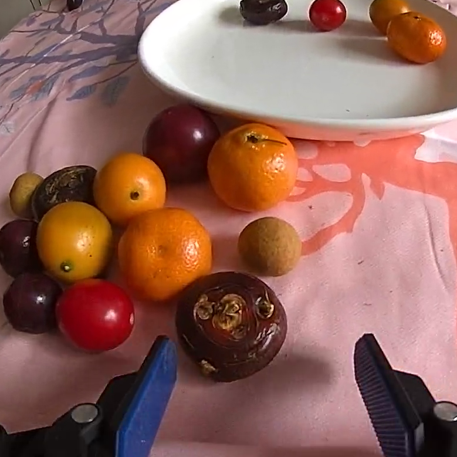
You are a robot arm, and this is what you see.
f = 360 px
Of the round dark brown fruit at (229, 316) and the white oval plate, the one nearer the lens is the round dark brown fruit.
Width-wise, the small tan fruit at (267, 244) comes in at 25 millimetres.
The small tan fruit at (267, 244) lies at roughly 139 millimetres from the camera.
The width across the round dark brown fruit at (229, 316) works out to 37 millimetres.
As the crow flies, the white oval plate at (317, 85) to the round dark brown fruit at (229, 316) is 162 millimetres.
